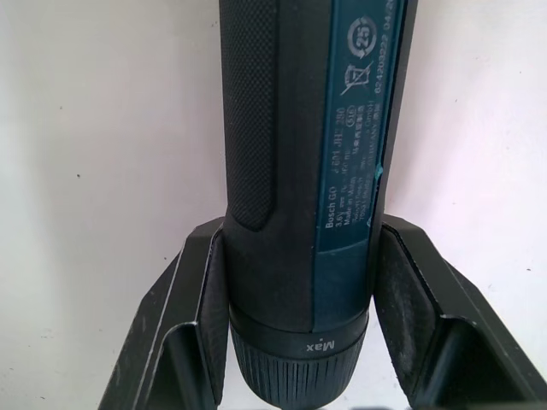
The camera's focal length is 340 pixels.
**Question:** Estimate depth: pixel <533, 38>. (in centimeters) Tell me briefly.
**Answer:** In camera coordinates, pixel <533, 38> has a depth of 8.9 cm.

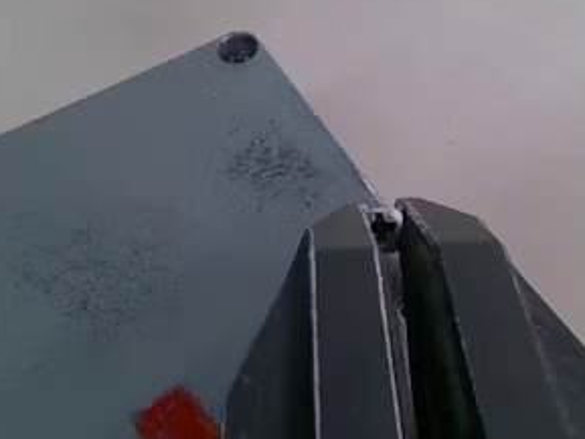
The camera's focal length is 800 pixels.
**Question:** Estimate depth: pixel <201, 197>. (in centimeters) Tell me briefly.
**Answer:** In camera coordinates, pixel <201, 197> has a depth of 13.0 cm.

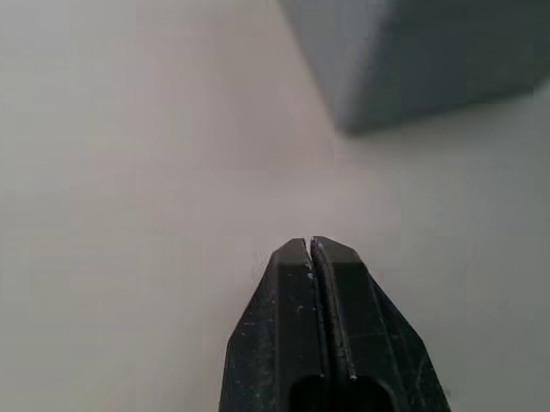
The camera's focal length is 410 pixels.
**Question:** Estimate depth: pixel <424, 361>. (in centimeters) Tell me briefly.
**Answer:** In camera coordinates, pixel <424, 361> has a depth of 6.1 cm.

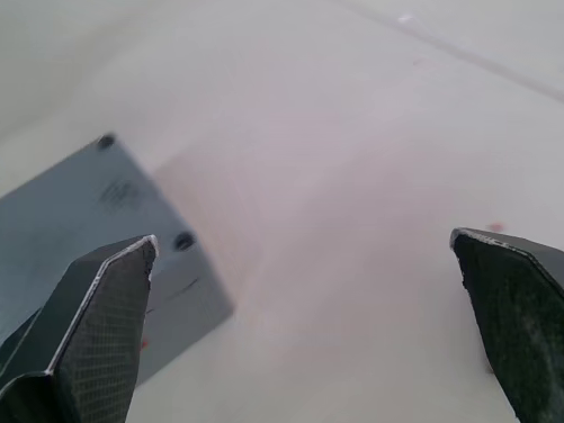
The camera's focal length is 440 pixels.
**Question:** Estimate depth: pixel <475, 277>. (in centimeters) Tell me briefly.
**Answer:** In camera coordinates, pixel <475, 277> has a depth of 9.2 cm.

